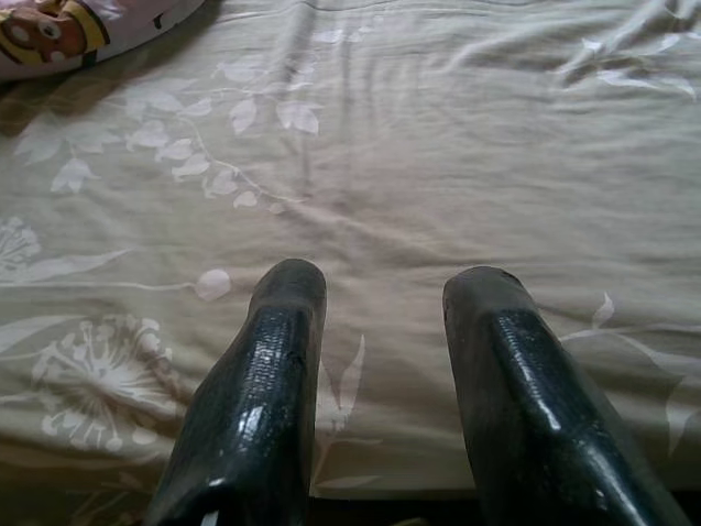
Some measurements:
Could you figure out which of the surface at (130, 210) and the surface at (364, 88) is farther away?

The surface at (364, 88), by depth.

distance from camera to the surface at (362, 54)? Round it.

Maybe 36 cm.

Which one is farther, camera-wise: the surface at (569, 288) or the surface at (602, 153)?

The farther one is the surface at (602, 153).

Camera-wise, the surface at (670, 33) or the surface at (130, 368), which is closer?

The nearer one is the surface at (130, 368).

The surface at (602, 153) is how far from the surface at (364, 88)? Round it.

About 18 cm apart.

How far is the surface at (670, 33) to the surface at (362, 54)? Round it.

About 25 cm apart.

